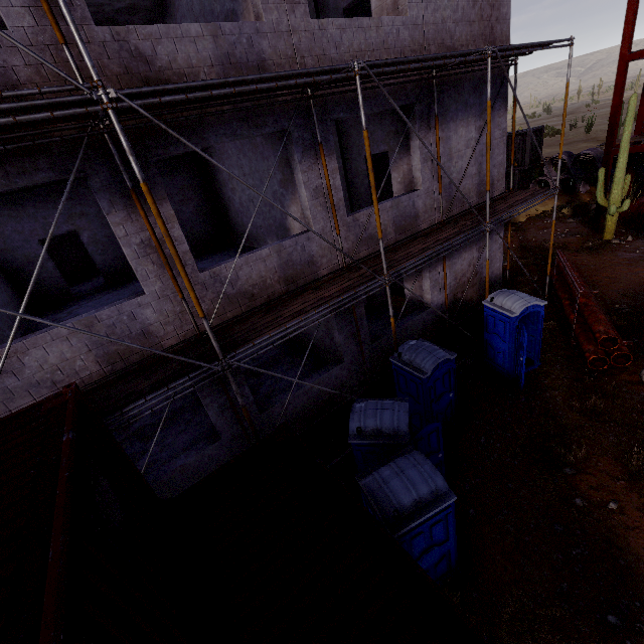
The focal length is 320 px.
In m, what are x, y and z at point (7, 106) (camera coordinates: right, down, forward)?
(-3.34, -2.30, 3.42)

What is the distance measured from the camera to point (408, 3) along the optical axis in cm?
772

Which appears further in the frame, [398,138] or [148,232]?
[398,138]

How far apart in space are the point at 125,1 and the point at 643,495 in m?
17.7

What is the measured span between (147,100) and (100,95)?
51cm

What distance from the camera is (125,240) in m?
5.80

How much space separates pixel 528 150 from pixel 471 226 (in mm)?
21384

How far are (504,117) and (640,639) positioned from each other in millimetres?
13221

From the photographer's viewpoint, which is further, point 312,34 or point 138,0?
point 138,0

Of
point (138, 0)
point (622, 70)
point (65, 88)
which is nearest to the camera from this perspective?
point (65, 88)

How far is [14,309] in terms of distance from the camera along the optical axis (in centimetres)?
987

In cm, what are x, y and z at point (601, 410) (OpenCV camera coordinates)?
(692, 218, 798)

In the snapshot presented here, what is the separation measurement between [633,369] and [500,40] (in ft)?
34.3

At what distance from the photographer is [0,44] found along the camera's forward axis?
4.40m

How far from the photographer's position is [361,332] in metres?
9.80

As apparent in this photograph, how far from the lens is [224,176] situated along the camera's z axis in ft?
39.5

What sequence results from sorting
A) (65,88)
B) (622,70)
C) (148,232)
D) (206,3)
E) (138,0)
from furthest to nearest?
(622,70), (138,0), (206,3), (148,232), (65,88)

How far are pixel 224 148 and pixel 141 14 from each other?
465 centimetres

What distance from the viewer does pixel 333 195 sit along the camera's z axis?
7.98 meters

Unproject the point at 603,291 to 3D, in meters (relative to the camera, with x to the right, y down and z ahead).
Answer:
(11.01, -1.20, 12.61)

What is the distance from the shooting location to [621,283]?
12.8 metres

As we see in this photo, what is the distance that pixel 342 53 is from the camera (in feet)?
23.4
